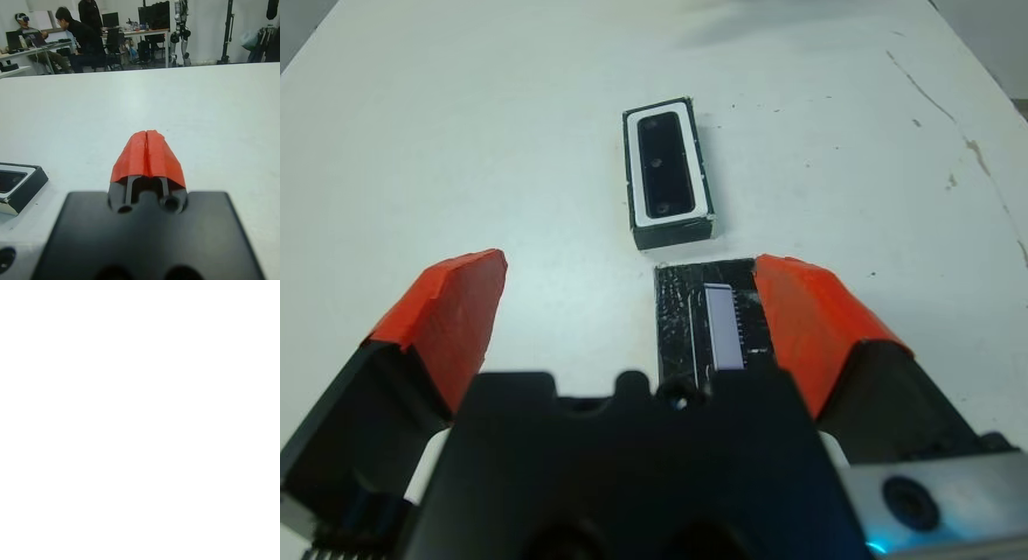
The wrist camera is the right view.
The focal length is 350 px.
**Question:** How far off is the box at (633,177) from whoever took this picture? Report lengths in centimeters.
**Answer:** Close to 21.9 centimeters.

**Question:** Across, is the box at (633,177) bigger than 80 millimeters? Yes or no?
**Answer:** no

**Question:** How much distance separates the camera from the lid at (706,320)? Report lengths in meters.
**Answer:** Roughly 0.163 meters from the viewpoint.

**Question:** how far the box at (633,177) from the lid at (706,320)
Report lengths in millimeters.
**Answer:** roughly 107 millimeters

